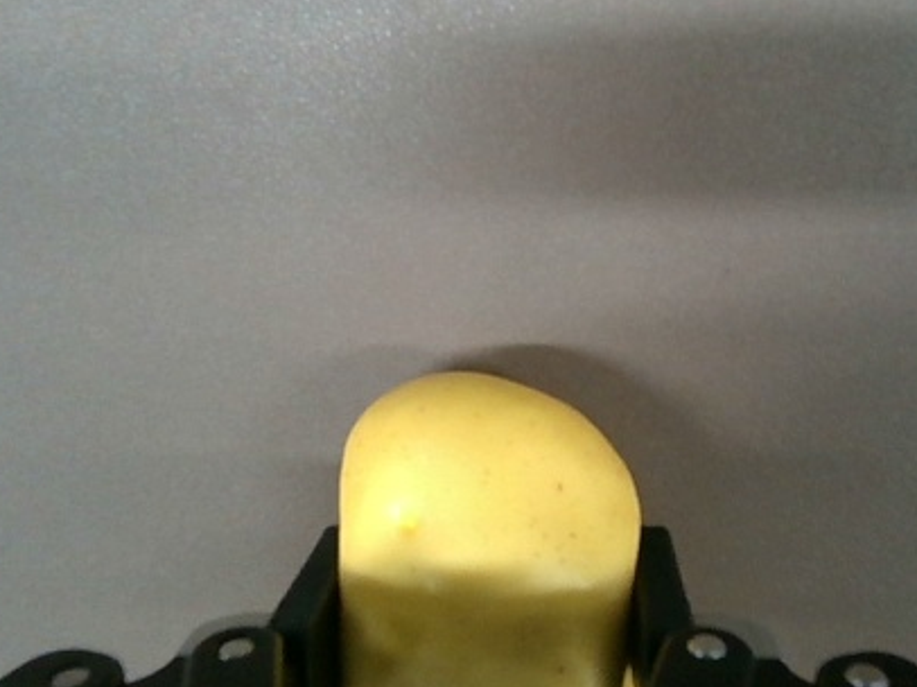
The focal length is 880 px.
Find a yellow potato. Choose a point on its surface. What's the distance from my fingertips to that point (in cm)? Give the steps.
Where the fingertips would meet: pixel (496, 612), depth ≈ 16.4 cm
Yellow potato: pixel (486, 502), depth ≈ 12.1 cm
Ahead = object depth - fingertip depth = 12.1 - 16.4 = -4.3 cm
Right of the fingertips ≈ 0.1 cm
Down from the fingertips ≈ -3.2 cm
Straight-line distance = √(ahead² + right² + down²) = √((-4.3)² + 0.1² + (-3.2)²) = 5.4 cm
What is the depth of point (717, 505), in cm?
16.3
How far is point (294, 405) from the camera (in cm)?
16.7
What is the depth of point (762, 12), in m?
0.143
